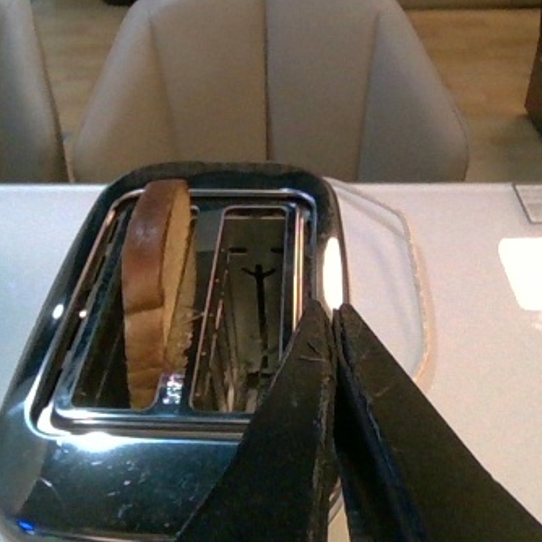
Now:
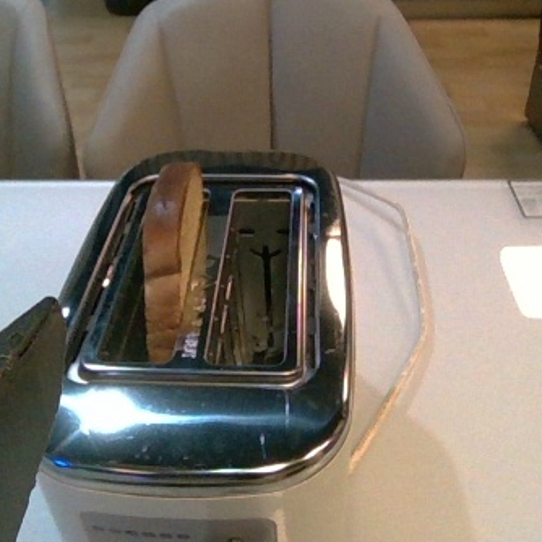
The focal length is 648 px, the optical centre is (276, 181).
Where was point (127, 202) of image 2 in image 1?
[109, 220]
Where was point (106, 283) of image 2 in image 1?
[84, 314]
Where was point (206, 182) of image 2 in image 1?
[194, 198]
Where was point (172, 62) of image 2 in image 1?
[164, 59]
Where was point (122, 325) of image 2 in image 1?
[101, 360]
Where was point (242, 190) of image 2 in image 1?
[233, 207]
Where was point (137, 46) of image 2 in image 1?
[126, 43]
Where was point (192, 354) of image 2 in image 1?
[176, 399]
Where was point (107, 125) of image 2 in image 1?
[97, 125]
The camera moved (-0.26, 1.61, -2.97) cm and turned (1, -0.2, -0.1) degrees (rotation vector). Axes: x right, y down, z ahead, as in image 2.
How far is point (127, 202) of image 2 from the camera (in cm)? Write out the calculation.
Match in image 1: (109, 220)
Lens distortion: small
With the camera's turn undone = (109, 220) rotated by (-1, 0.2, 0.1) degrees = (111, 231)
Disparity in y = 231 - 202 = 29 px
Pixels from centre = 231 - 181 = 50 px
Depth = (focal length * move down - pixels from centre * move ahead) / disparity = (648 * 1.61 - 50 * (-2.97)) / 29 = (1043.28 - (-148.5)) / 29 = 1191.78 / 29 = 41.1 cm
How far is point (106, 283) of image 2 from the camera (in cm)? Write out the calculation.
Match in image 1: (84, 314)
Lens distortion: small
With the camera's turn undone = (84, 314) rotated by (-1, 0.2, 0.1) degrees = (86, 325)
Disparity in y = 325 - 283 = 42 px
Pixels from centre = 325 - 181 = 144 px
Depth = (focal length * move down - pixels from centre * move ahead) / disparity = (648 * 1.61 - 144 * (-2.97)) / 42 = (1043.28 - (-427.68)) / 42 = 1470.96 / 42 = 35.0 cm
